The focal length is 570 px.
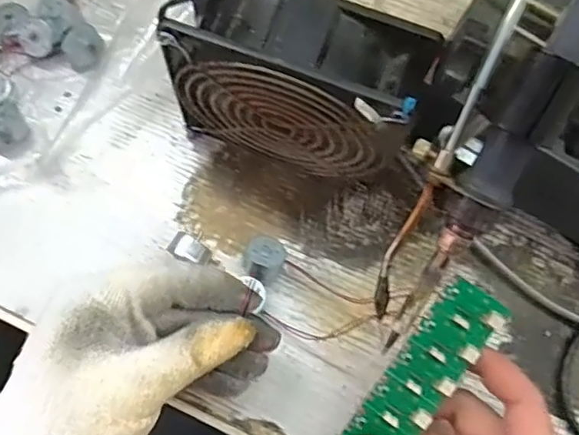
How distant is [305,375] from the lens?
331mm

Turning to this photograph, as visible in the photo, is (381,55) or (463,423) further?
(463,423)

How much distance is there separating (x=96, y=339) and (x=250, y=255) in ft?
0.347

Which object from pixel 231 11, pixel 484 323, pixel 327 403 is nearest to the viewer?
pixel 231 11

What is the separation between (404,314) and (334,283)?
0.300 feet

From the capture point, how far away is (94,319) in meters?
0.246

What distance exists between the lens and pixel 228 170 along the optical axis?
355mm

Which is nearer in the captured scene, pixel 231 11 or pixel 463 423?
pixel 231 11

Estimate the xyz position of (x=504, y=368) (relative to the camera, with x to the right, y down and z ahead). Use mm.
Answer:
(101, 71, 279)

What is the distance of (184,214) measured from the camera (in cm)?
34.5

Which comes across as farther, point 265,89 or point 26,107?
point 26,107

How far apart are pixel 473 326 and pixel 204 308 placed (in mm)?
131

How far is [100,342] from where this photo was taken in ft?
0.807

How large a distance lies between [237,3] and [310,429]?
0.228 meters

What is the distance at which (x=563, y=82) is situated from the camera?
0.683 feet

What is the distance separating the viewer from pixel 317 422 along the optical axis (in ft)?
1.067

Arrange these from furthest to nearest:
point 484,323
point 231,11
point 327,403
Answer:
1. point 327,403
2. point 484,323
3. point 231,11

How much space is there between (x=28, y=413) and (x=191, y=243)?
12.2 cm

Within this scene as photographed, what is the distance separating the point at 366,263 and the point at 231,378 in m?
0.112

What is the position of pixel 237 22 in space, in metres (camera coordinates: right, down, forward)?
(-0.024, -0.087, 0.256)

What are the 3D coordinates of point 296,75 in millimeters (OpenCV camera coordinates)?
(2, -61, 249)

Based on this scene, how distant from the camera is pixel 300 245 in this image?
1.135ft

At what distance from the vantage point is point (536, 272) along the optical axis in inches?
13.88
